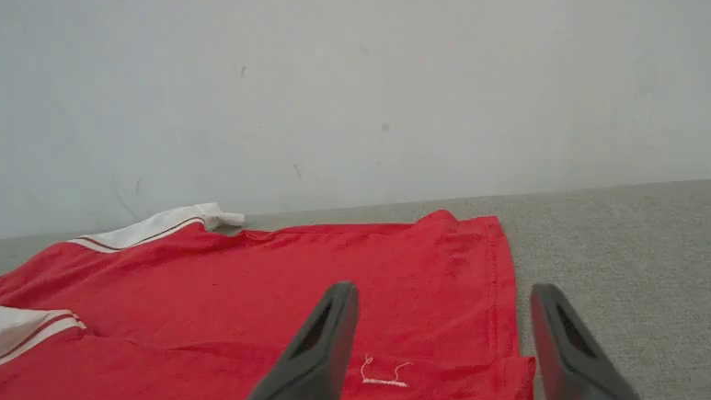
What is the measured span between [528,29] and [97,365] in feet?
1.58

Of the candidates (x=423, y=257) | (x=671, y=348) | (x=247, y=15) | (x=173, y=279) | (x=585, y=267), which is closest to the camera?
(x=671, y=348)

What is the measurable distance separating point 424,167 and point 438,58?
0.14 m

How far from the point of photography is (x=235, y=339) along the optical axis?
29.6 cm

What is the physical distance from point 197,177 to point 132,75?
0.463 feet

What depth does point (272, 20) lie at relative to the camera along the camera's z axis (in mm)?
538

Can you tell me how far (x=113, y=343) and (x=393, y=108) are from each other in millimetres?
372

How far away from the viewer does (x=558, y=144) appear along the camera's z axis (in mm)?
532

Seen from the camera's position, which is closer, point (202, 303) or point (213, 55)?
point (202, 303)

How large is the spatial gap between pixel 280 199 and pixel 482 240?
37.3 centimetres

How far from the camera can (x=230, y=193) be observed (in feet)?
2.19

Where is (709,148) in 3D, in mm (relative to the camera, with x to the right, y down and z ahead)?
(429, -67, 487)

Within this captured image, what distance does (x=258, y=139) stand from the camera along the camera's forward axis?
616 millimetres

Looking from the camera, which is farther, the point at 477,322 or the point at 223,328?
the point at 223,328

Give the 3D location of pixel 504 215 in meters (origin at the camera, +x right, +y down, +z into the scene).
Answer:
(0.130, 0.013, 0.385)

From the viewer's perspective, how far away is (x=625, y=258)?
0.950 ft

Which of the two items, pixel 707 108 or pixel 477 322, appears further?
pixel 707 108

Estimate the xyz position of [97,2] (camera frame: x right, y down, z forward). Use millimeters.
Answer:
(-280, -216, 571)

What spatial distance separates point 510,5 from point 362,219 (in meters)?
0.28

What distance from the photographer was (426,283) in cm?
30.5

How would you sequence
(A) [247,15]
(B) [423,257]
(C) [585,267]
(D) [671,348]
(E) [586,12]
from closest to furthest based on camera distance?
(D) [671,348] < (C) [585,267] < (B) [423,257] < (E) [586,12] < (A) [247,15]

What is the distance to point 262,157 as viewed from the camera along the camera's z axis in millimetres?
628

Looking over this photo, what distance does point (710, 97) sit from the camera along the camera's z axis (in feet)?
1.51
